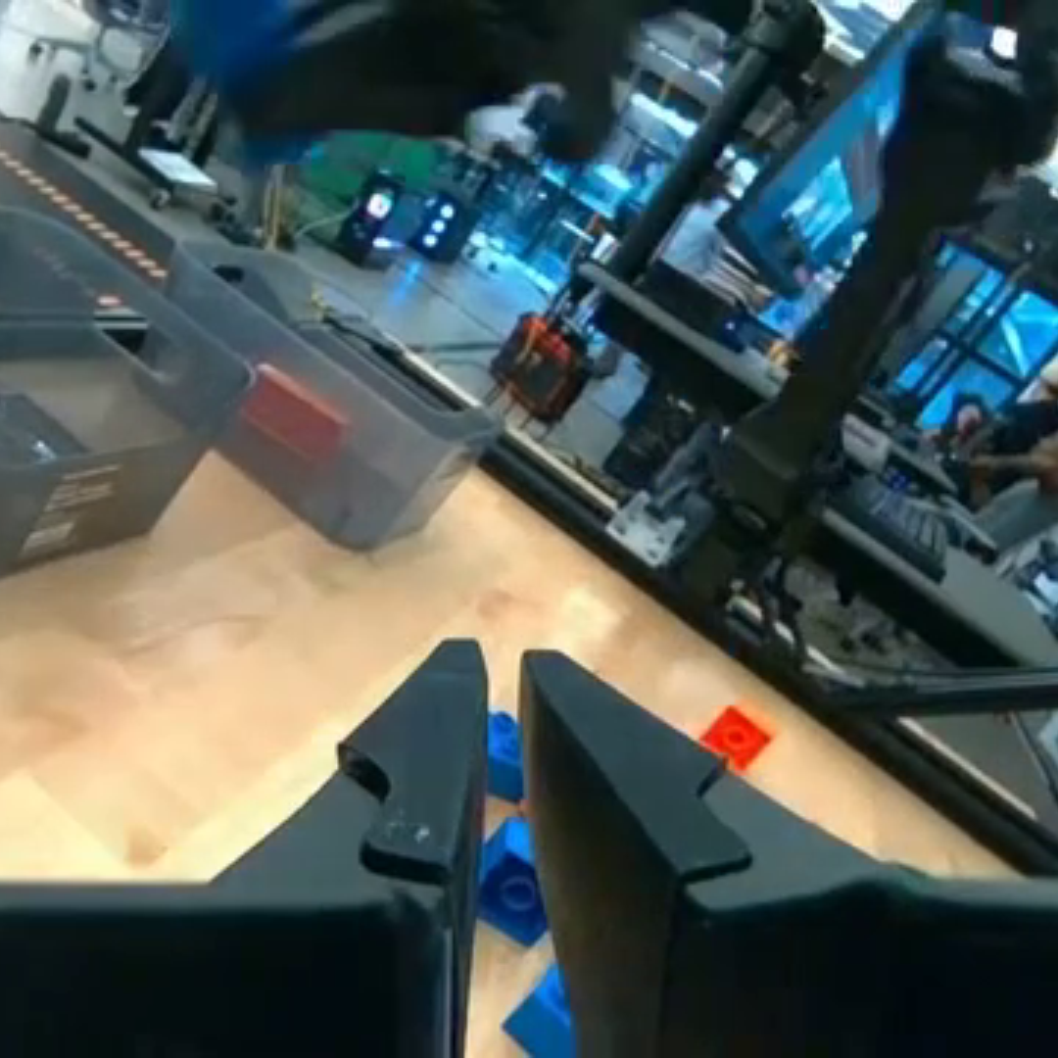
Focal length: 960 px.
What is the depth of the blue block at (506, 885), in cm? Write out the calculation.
True size ≈ 4.3 cm
Edges: (496, 830), (518, 943)
Size in the image = sqrt((518 - 496)^2 + (943 - 830)^2) = 115 px
Depth = focal length * true size / size in the image = 960 * 4.3 / 115 = 35.9 cm
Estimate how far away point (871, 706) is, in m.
0.732
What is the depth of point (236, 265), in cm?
60.9
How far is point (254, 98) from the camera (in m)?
0.302
